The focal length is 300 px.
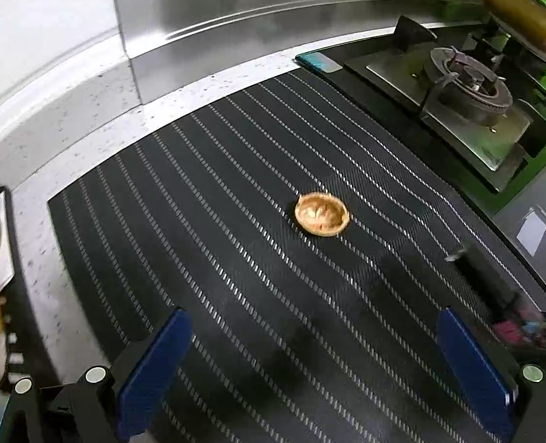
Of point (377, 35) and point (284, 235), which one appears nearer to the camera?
point (284, 235)

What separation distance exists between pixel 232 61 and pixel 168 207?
192mm

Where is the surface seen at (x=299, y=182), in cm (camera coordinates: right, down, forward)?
(2.0, -3.0, 23.3)

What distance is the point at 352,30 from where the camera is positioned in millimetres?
368

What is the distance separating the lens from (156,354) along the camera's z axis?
8.3 cm

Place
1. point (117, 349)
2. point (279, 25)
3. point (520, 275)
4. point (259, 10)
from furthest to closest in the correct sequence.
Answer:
point (279, 25) → point (259, 10) → point (520, 275) → point (117, 349)

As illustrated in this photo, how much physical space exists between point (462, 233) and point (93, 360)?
11.61 inches

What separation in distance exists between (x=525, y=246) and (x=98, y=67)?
1.394 ft

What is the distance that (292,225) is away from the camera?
21.4cm

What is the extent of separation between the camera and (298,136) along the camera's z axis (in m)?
0.258

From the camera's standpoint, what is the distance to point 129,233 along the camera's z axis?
20.6cm

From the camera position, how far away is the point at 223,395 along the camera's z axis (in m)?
0.157

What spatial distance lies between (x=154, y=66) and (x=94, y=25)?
7.9cm

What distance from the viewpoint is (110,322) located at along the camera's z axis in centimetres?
17.4

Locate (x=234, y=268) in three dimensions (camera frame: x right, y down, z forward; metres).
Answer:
(-0.026, 0.030, 0.197)

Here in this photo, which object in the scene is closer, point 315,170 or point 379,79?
point 315,170

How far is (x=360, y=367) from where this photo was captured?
0.547 ft

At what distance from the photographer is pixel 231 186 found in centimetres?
22.8

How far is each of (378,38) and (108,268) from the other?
43.5 cm

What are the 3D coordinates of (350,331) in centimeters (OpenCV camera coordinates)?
(4.8, 6.9, 17.8)

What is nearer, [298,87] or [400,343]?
[400,343]

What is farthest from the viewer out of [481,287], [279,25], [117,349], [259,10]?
[279,25]

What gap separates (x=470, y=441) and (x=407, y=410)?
0.062 meters
